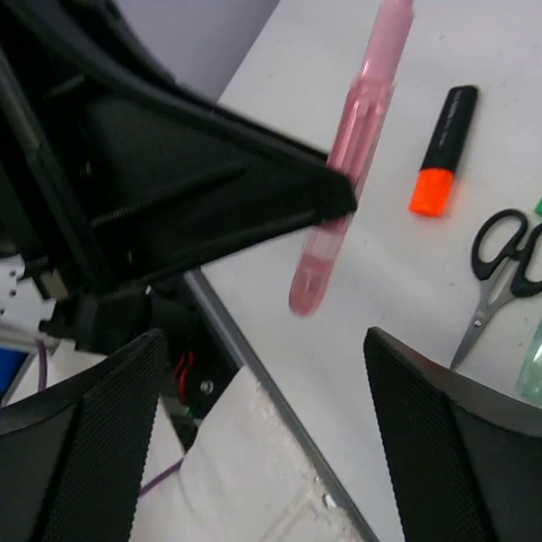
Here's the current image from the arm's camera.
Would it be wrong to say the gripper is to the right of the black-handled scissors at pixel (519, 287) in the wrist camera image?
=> Yes.
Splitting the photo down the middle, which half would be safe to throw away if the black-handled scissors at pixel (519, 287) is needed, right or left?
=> Left.
